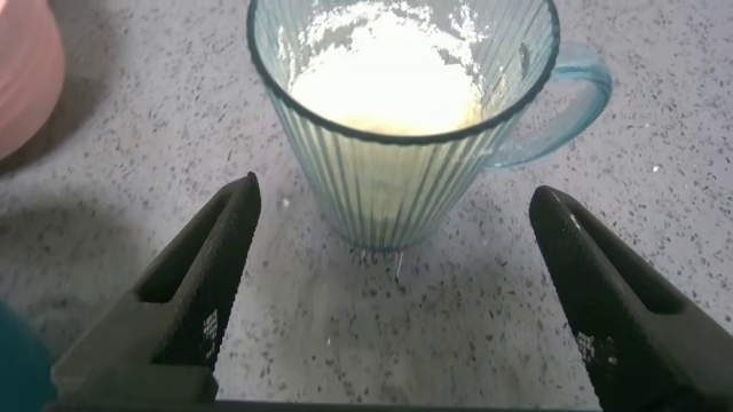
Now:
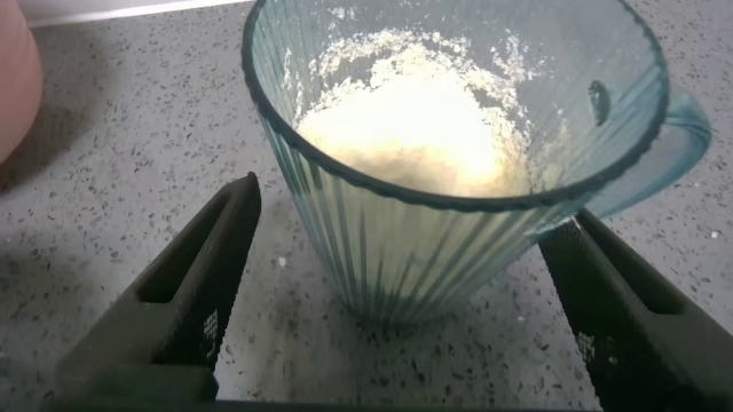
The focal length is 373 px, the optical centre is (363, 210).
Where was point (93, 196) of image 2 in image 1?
[121, 154]
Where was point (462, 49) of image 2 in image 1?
[426, 16]
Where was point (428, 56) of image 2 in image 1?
[399, 22]
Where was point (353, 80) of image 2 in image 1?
[336, 46]
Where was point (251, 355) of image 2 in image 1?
[266, 277]
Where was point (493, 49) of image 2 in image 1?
[450, 16]
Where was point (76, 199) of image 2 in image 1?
[106, 158]
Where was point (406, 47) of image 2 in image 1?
[379, 16]
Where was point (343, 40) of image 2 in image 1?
[325, 13]
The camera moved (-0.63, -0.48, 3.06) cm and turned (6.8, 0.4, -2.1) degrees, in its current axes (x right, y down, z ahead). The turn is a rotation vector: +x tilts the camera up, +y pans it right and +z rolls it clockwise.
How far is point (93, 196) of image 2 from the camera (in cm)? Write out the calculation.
In image 1: (121, 154)
Lens distortion: small
Corrected for the turn = (121, 154) rotated by (-6.8, -0.4, 2.1) degrees = (122, 190)
Disparity in x = 122 - 93 = 29 px
Pixels from centre = 122 - 363 = -241 px
Depth = (focal length * move right - pixels from centre * move ahead) / disparity = (373 * (-0.63) - (-241) * 3.06) / 29 = (-234.99 - (-737.46)) / 29 = 502.47 / 29 = 17.3 cm
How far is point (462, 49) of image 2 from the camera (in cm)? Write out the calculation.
In image 1: (426, 16)
Lens distortion: small
Corrected for the turn = (426, 16) rotated by (-6.8, -0.4, 2.1) degrees = (426, 72)
Disparity in x = 426 - 462 = -36 px
Pixels from centre = 426 - 363 = 63 px
Depth = (focal length * move right - pixels from centre * move ahead) / disparity = (373 * (-0.63) - 63 * 3.06) / (-36) = (-234.99 - 192.78) / (-36) = -427.77 / (-36) = 11.9 cm
